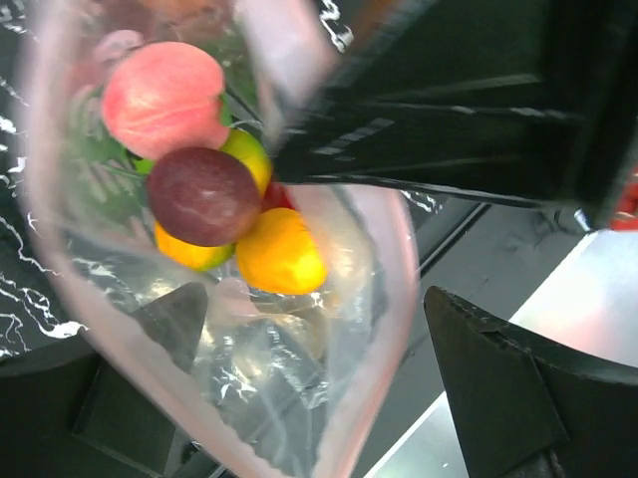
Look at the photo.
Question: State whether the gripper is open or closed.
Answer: The gripper is open.

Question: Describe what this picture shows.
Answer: A clear plastic bag with a pinkish rim holds several colourful round fruits on a black surface with white marble-like veins, with dark gripper parts in the foreground.

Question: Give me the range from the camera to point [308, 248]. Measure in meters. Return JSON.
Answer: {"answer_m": 0.237}

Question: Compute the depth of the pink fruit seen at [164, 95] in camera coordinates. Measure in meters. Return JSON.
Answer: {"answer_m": 0.221}

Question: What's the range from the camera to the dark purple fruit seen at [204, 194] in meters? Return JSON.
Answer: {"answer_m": 0.198}

